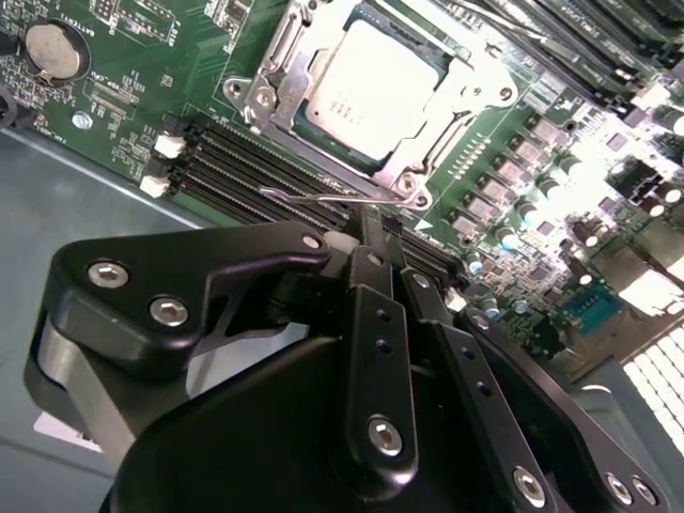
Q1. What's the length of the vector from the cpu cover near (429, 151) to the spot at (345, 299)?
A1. 10.1 centimeters

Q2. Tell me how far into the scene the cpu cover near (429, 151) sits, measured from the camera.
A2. 17.7 centimeters

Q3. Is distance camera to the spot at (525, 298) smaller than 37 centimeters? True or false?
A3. True

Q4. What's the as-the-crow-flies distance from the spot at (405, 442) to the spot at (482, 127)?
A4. 14.8 centimeters

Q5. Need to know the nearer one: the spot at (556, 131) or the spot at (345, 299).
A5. The spot at (345, 299)

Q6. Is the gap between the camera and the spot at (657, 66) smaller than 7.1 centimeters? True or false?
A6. False

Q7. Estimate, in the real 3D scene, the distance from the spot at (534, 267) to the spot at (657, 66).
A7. 9.8 centimeters

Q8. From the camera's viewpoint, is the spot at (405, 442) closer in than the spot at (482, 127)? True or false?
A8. True

